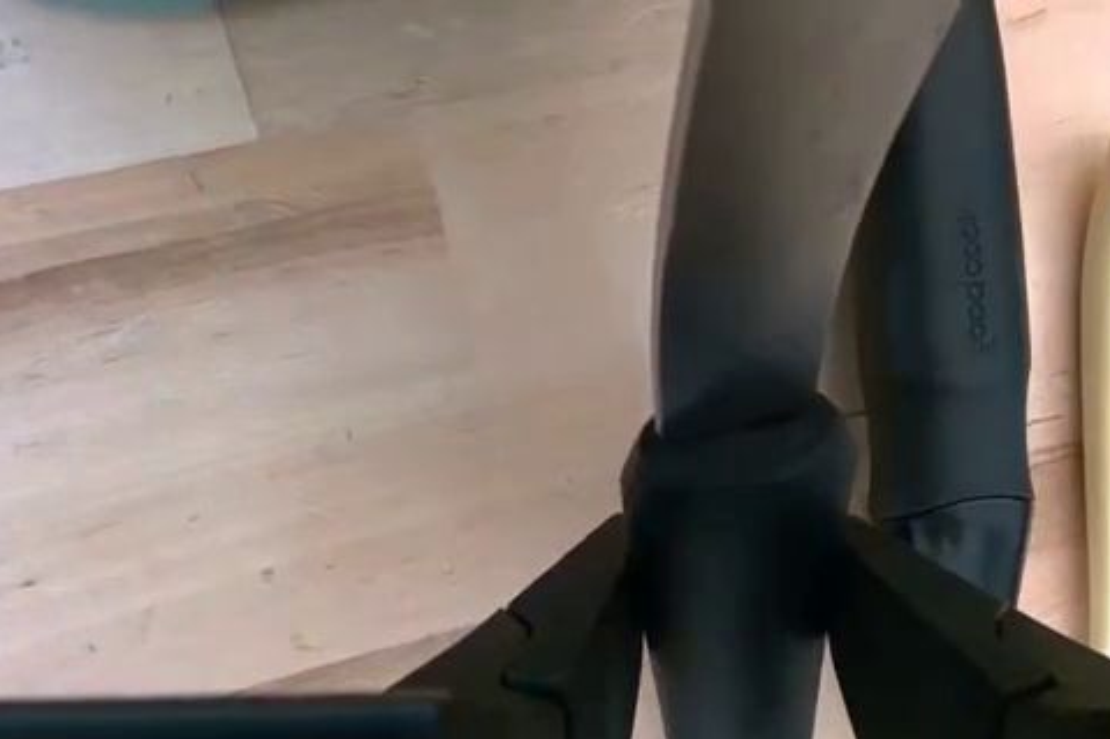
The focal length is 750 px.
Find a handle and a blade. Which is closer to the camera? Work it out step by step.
Handle: at (946, 350), depth ≈ 12.5 cm
Blade: at (802, 68), depth ≈ 6.3 cm
Compare the depths: 6.3 < 12.5
Closer: blade
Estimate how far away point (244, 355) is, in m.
0.127
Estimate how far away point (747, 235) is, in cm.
7.3
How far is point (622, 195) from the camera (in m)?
0.133
